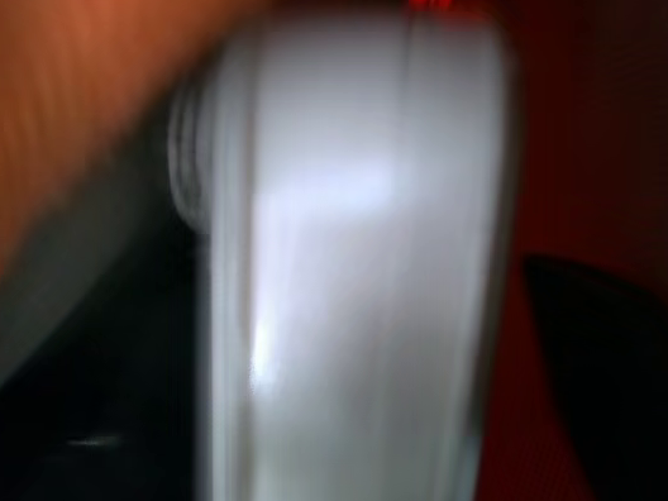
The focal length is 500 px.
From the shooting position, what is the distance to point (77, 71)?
0.040 m

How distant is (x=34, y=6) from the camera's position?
4.7 cm

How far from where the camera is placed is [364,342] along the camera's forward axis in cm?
5.7

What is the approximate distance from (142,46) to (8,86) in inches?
0.45

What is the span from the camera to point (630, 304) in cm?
7.2

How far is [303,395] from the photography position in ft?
0.189

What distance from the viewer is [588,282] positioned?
0.078 meters

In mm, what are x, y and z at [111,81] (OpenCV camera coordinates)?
(-19, -15, 42)

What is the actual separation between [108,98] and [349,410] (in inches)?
1.63

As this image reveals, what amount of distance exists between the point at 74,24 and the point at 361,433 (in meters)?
0.051

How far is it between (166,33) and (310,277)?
29 mm

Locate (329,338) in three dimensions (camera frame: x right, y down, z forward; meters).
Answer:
(-0.001, 0.010, 0.057)

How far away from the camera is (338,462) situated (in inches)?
2.30

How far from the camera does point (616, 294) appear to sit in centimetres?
7.4

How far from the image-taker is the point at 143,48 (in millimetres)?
41

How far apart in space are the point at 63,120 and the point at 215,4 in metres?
0.016

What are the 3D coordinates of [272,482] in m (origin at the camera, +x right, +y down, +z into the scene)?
(-0.007, 0.027, 0.058)

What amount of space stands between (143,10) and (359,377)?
0.043 meters
